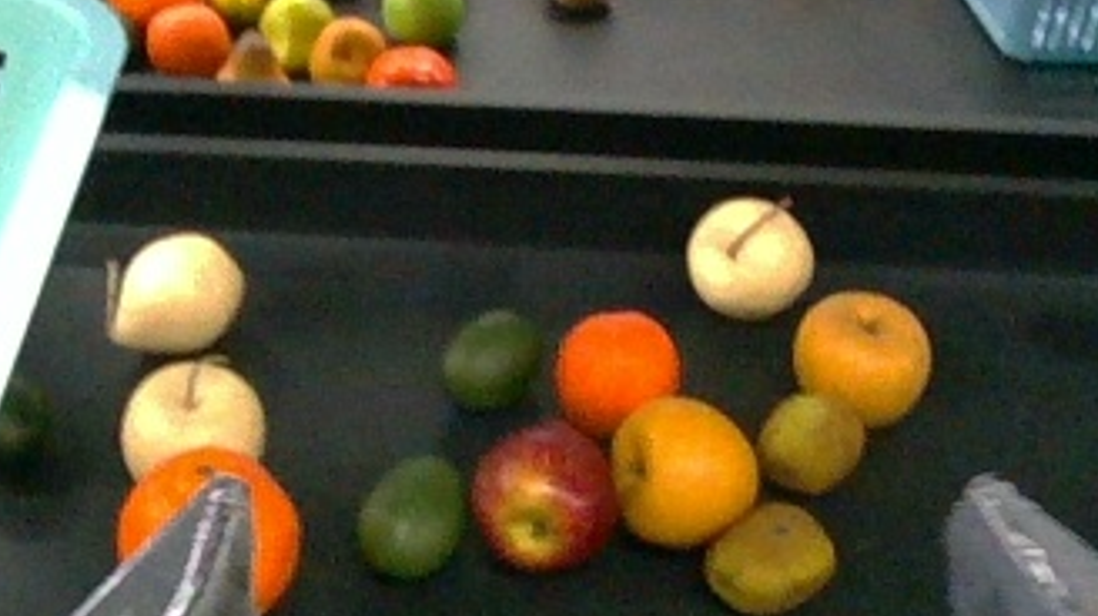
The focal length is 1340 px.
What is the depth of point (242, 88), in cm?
114.3
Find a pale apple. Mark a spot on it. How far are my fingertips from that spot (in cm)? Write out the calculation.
Where the fingertips would meet: pixel (587, 528), depth ≈ 10.0 cm
Pale apple: pixel (751, 259), depth ≈ 94.0 cm
Ahead = object depth - fingertip depth = 94.0 - 10.0 = 84.0 cm
Right of the fingertips ≈ 18.1 cm
Down from the fingertips ≈ -0.1 cm
Total distance = sqrt(ahead^2 + right^2 + down^2) = sqrt(84.0^2 + 18.1^2 + (-0.1)^2) = 85.9 cm
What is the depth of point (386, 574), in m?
0.748
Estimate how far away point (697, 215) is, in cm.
102.6
